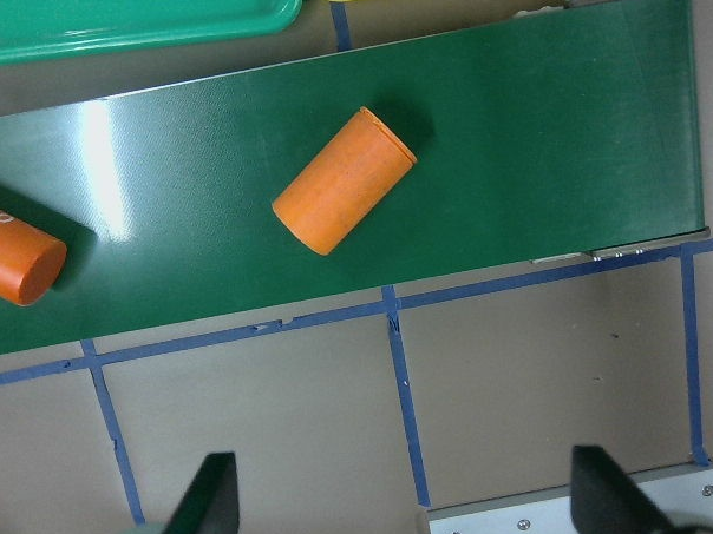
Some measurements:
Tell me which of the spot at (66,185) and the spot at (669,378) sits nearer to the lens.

the spot at (66,185)

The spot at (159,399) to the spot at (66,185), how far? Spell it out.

nineteen centimetres

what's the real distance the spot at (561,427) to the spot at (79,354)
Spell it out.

forty centimetres

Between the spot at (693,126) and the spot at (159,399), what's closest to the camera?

the spot at (693,126)

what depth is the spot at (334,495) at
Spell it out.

forty-seven centimetres

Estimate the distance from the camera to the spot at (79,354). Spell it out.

forty-four centimetres

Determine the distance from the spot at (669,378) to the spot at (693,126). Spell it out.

twenty-two centimetres

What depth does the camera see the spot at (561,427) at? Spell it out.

forty-six centimetres

